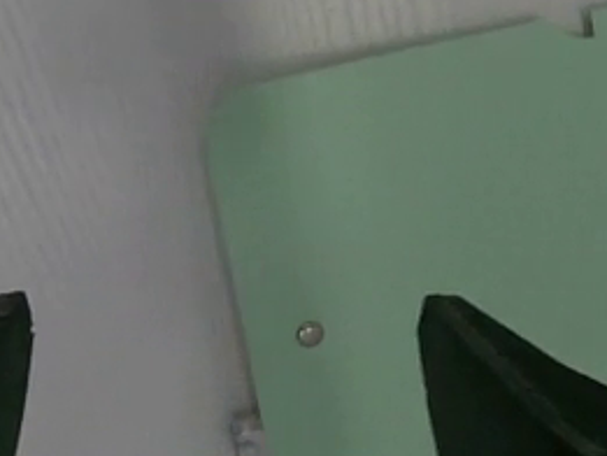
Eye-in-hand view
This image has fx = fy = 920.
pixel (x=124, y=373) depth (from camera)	26.5 centimeters
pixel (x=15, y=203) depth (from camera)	23.9 centimeters
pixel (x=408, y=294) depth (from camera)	26.9 centimeters
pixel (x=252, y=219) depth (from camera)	25.1 centimeters
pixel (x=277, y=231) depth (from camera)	25.4 centimeters
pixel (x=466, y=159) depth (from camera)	25.4 centimeters
